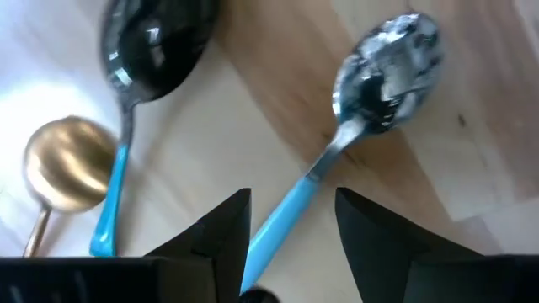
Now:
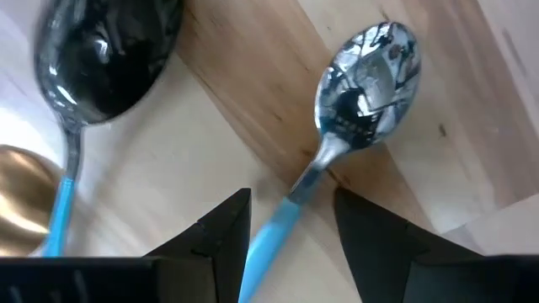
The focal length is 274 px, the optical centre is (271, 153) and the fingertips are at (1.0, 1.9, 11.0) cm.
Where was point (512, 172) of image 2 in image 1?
[533, 165]
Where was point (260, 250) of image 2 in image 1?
[276, 224]
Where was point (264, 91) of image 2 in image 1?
[289, 76]
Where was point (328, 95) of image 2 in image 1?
[350, 81]
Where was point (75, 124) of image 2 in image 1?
[130, 102]
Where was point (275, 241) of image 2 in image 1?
[291, 217]
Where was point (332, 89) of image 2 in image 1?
[354, 75]
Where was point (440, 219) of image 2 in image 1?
[454, 206]
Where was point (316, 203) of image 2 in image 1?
[333, 181]
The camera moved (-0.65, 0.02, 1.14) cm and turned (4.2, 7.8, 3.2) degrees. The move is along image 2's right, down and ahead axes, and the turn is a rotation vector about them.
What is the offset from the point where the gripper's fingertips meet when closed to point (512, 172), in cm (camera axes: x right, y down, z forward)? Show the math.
In image 1: (533, 165)
Lens distortion: small
Without the rotation = (533, 165) rotated by (-4.2, -7.8, -3.2) degrees = (471, 171)
Disparity in x = 471 - 512 = -41 px
Pixels from centre = 471 - 271 = 200 px
Depth = (focal length × move right - pixels from centre × move ahead) / disparity = (274 × (-0.65) - 200 × 1.14) / (-41) = (-178.1 - 228) / (-41) = -406.1 / (-41) = 9.9 cm
Right of the camera ≈ 8.9 cm
Down from the camera ≈ 0.7 cm
From the fingertips = (right, down, depth) - fingertips = (8.9, 0.7, 9.9) - (1.0, 1.9, 11.0) = (7.9, -1.2, -1.1) cm
Would closing now pinch that exact spot? no
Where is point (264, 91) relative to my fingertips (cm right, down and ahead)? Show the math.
In image 1: (289, 76)
Lens distortion: small
Without the rotation = (289, 76) rotated by (-4.2, -7.8, -3.2) degrees = (248, 97)
Disparity in x = 248 - 264 = -16 px
Pixels from centre = 248 - 271 = -23 px
Depth = (focal length × move right - pixels from centre × move ahead) / disparity = (274 × (-0.65) - (-23) × 1.14) / (-16) = (-178.1 - (-26.22)) / (-16) = -151.88 / (-16) = 9.5 cm
Right of the camera = (x - centre x) × depth / focal length = (264 - 271) × 9.5 / 274 = -0.2 cm
Down from the camera = (y - centre y) × depth / focal length = (91 - 153) × 9.5 / 274 = -2.1 cm
From the fingertips = (right, down, depth) - fingertips = (-0.2, -2.1, 9.5) - (1.0, 1.9, 11.0) = (-1.2, -4.0, -1.5) cm
Would closing now pinch that exact spot? no
